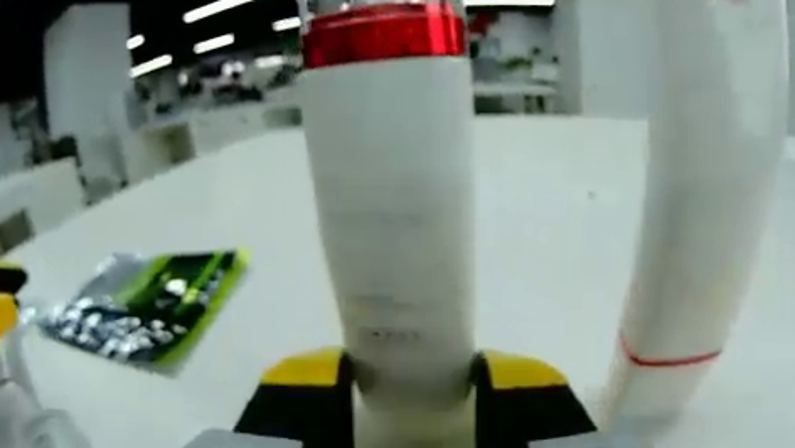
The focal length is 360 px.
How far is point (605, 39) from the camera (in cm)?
206.2
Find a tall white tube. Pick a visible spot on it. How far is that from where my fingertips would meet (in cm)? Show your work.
Where the fingertips would meet: pixel (448, 343), depth ≈ 12.8 cm
Tall white tube: pixel (386, 78), depth ≈ 6.6 cm
Ahead = object depth − fingertip depth = 6.6 − 12.8 = -6.2 cm
Right of the fingertips ≈ -1.7 cm
Down from the fingertips ≈ -7.8 cm
Distance = √(ahead² + right² + down²) = √((-6.2)² + (-1.7)² + (-7.8)²) = 10.1 cm
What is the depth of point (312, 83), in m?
0.070
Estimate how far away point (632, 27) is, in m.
1.985
